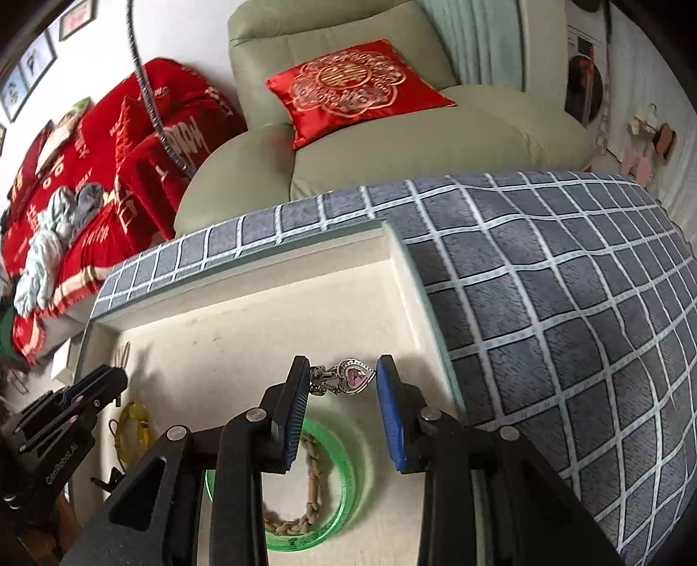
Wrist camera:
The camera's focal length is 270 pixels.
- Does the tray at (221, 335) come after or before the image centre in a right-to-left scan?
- After.
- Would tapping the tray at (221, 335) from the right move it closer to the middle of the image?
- No.
